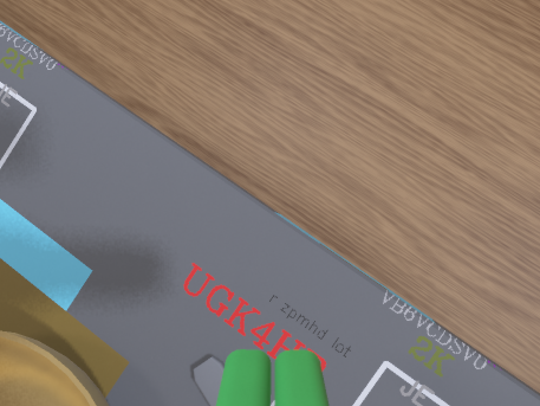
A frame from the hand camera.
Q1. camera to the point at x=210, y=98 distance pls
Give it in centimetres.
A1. 109.6 centimetres

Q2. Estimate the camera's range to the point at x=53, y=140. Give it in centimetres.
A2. 36.1 centimetres

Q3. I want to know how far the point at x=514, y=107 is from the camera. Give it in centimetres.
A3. 98.6 centimetres

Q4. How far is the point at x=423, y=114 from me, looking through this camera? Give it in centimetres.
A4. 101.5 centimetres

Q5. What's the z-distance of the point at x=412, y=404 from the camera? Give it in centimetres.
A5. 30.4 centimetres

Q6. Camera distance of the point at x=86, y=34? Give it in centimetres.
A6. 116.1 centimetres

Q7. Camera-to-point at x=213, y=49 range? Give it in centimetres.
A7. 110.4 centimetres

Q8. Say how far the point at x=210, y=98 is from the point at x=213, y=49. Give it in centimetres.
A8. 9.9 centimetres

